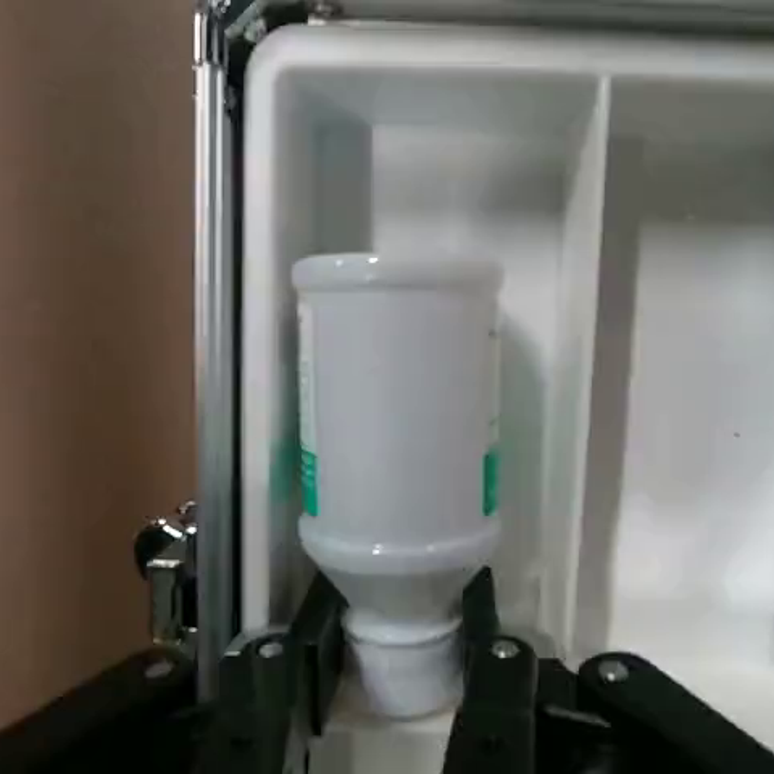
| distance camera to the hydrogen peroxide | 119 millimeters. |
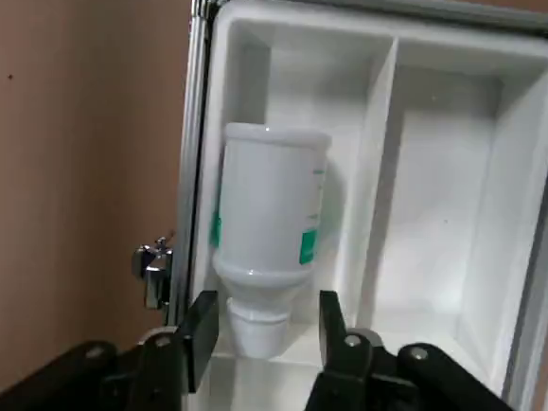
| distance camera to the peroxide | 143 millimeters. |
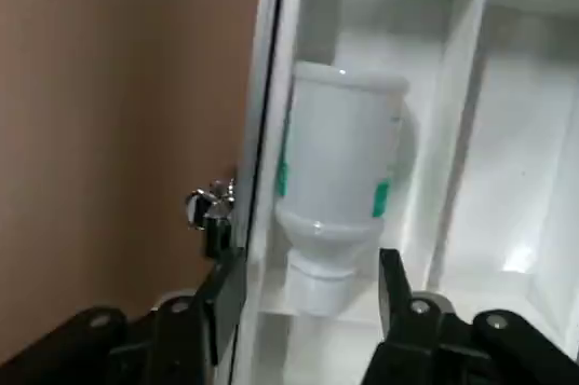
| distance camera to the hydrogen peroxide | 151 millimeters. |
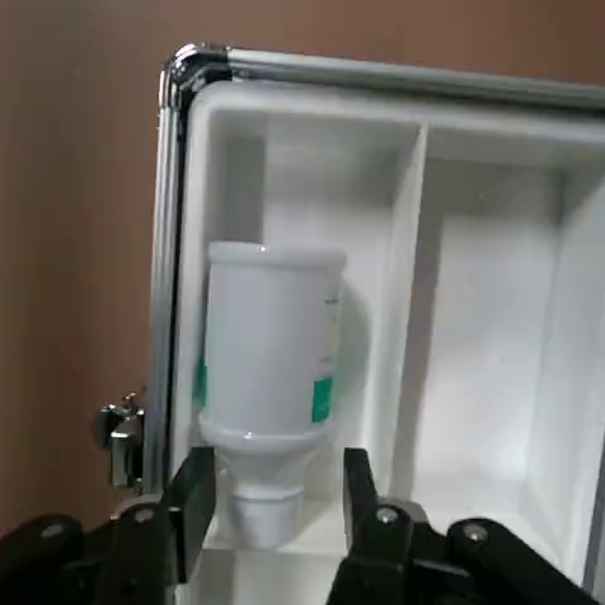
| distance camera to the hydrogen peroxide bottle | 148 millimeters. |
